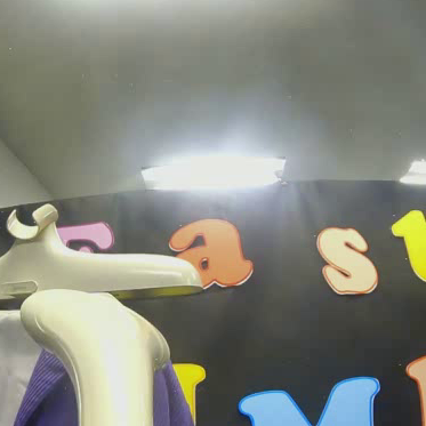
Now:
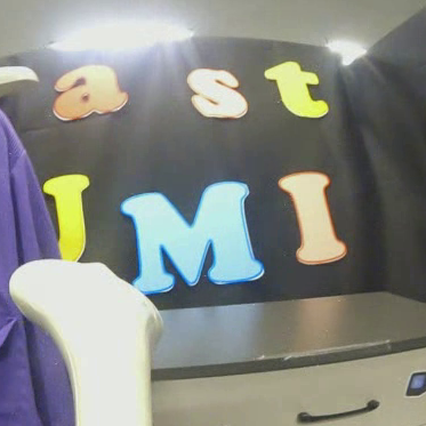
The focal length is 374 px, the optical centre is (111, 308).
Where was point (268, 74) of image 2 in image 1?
[396, 230]
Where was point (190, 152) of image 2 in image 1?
[318, 338]
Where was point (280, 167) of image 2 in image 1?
[408, 350]
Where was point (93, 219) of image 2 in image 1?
[206, 419]
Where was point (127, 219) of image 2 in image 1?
[245, 419]
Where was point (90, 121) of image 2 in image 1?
[210, 296]
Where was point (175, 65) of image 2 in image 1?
[301, 223]
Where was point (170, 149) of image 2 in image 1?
[297, 334]
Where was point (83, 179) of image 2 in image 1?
[199, 371]
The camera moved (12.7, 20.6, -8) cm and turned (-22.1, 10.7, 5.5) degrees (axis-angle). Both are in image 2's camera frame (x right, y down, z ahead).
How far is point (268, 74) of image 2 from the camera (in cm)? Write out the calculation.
Match in image 1: (396, 230)
Lens distortion: too large to triangulate
Estimated depth ≈ 89.1 cm
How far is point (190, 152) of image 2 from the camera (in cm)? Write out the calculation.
Match in image 1: (318, 338)
Lens distortion: too large to triangulate
Estimated depth ≈ 95.5 cm
